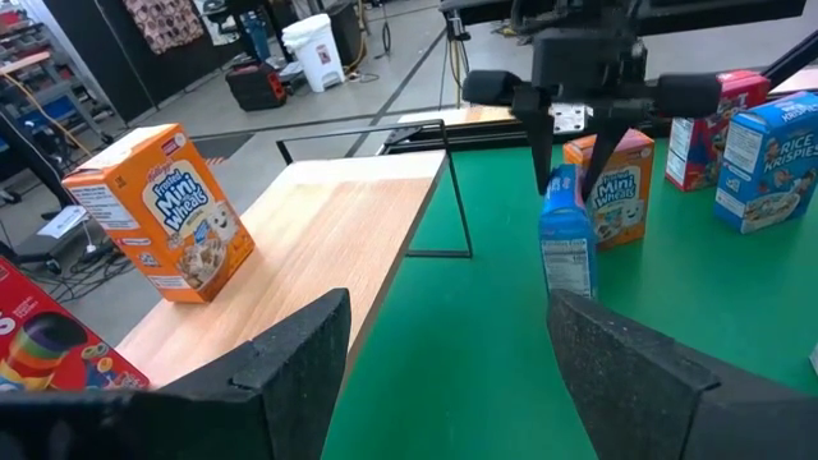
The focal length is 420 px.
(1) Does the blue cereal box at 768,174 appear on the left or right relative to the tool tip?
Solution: right
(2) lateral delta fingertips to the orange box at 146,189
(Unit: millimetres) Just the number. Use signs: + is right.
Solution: -191
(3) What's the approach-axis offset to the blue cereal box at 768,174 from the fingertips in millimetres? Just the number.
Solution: 288
